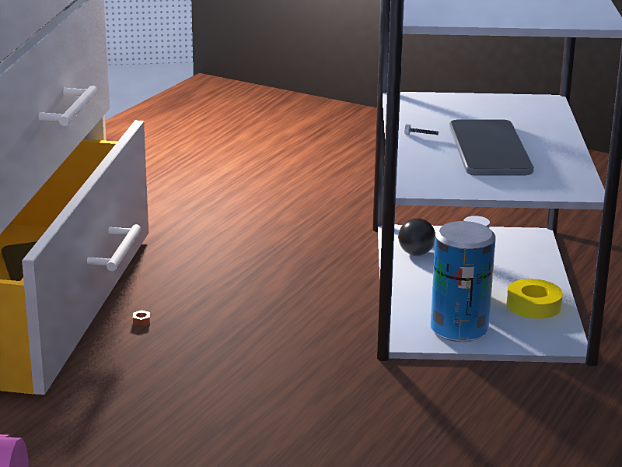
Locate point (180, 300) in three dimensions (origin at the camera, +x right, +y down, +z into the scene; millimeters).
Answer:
(-155, 80, 1622)

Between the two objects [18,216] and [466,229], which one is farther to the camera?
[18,216]

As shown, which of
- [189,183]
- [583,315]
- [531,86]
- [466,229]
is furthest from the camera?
[531,86]

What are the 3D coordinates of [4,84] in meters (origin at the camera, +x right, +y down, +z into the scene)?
(-0.302, -0.147, 1.346)

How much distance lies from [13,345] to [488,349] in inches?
20.22

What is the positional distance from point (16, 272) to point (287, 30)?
31.19 inches

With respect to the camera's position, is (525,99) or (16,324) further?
(525,99)

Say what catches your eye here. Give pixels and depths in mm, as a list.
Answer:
- nut [141, 318]: 1560 mm

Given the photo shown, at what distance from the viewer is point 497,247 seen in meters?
1.746

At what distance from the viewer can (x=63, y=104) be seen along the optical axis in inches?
60.03

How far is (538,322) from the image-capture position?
1567mm

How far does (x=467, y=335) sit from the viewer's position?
1516 millimetres

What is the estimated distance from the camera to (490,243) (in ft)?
4.860

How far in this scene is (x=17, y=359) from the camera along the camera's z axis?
139.9 centimetres

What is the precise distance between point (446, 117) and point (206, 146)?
0.534 meters

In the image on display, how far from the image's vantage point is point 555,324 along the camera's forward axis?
1563 mm

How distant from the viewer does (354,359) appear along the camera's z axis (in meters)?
1.504

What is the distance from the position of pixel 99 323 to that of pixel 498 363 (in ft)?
1.497
